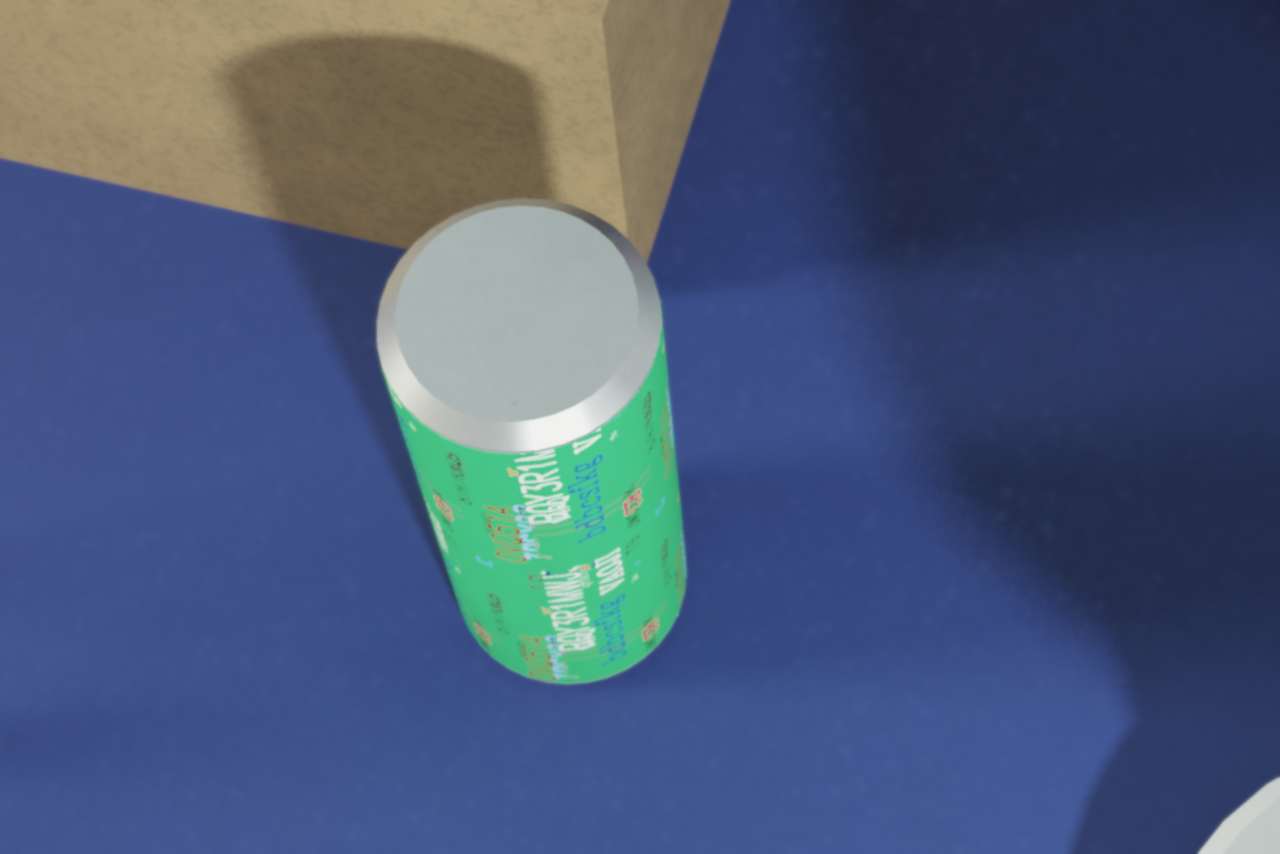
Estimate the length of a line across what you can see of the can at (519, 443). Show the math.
Real size ≈ 5.2 cm
Edges: (410, 454), (672, 428)
Size in the image = √((672 - 410)² + (454 - 428)²) = 263 px
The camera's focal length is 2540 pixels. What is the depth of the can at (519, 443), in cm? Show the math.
Depth = focal length · real size / size in the image = 2540 · 5.2 / 263 = 50.2 cm
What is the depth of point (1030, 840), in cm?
55.6
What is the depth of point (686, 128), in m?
0.63
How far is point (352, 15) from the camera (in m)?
0.54
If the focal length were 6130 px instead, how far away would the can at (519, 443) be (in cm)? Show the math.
Depth = focal length · real size / size in the image = 6130 · 5.2 / 263 = 121.2 cm
